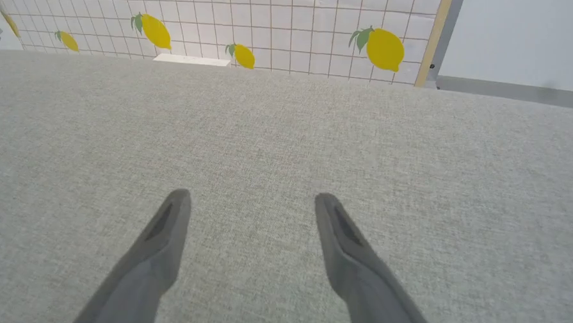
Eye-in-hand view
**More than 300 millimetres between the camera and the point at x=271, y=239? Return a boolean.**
False

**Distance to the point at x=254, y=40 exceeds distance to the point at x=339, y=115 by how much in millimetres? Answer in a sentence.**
Seen from the camera, the point at x=254, y=40 lies further off than the point at x=339, y=115 by about 545 millimetres.

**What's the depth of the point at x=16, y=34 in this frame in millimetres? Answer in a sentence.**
The camera is separated from the point at x=16, y=34 by 939 millimetres.

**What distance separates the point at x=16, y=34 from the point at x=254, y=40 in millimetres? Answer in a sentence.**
The segment joining the point at x=16, y=34 and the point at x=254, y=40 has a length of 845 millimetres.

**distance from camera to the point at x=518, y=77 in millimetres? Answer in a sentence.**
The point at x=518, y=77 has a depth from the camera of 876 millimetres.

